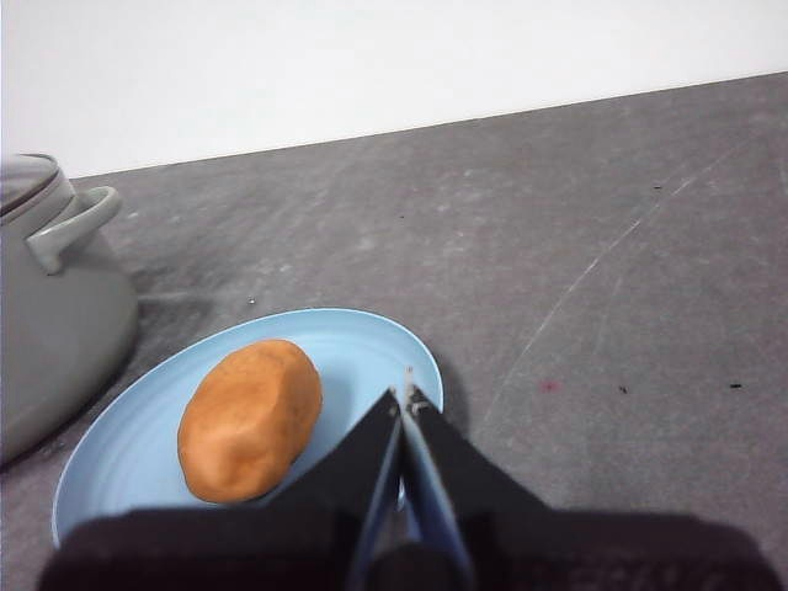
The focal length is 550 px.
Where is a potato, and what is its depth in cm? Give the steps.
Pixel: (250, 415)
Edges: (196, 494), (299, 350)
Apparent size = √((299 − 196)² + (494 − 350)²) = 177 px
Physical size ≈ 8.3 cm
Depth = focal length × physical size / apparent size = 550 × 8.3 / 177 = 25.8 cm
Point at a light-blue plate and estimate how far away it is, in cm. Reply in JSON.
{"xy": [121, 468], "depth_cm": 30.1}
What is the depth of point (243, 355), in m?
0.285
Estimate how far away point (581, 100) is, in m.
0.717
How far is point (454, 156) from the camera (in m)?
0.639
